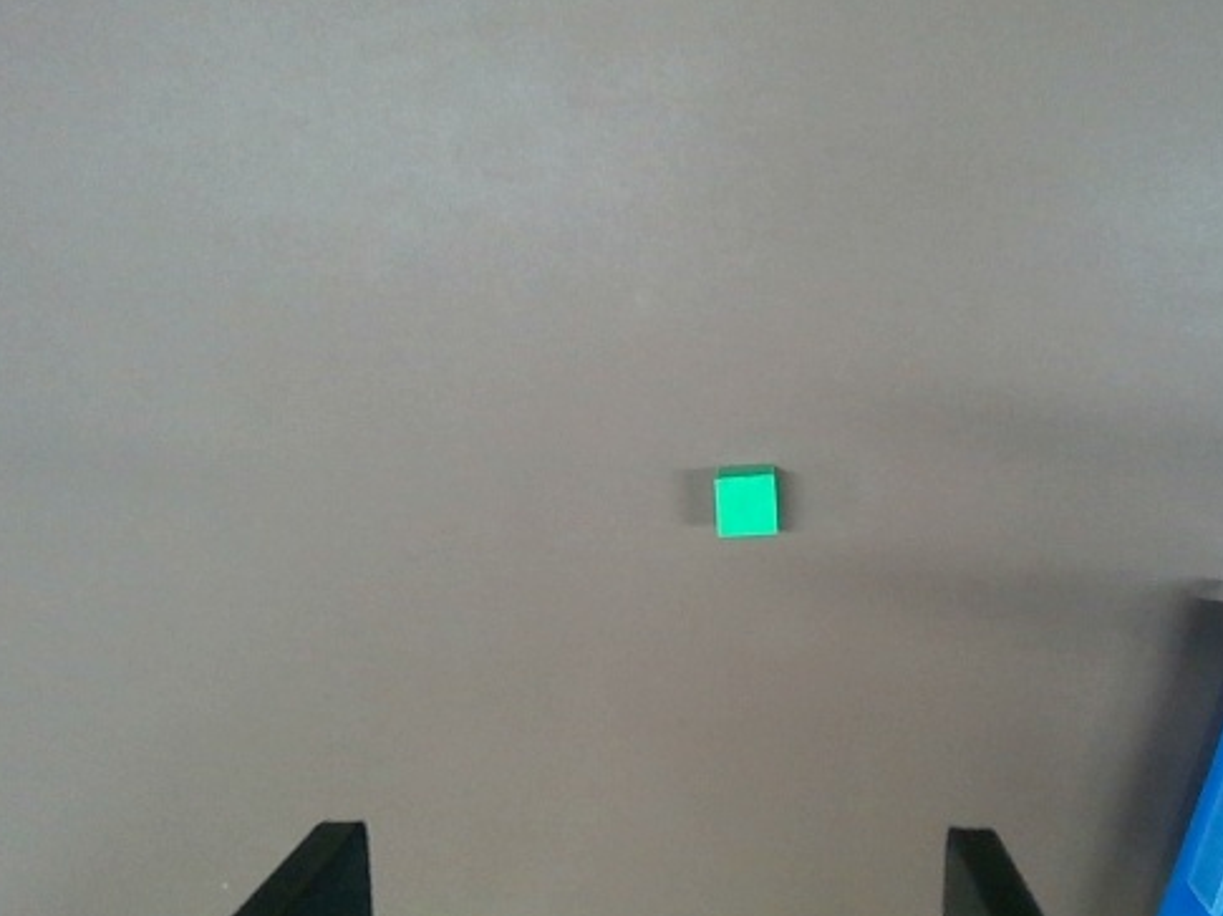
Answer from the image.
**need width of the green cube
Answer in mm. Reply in plain English.**
37mm

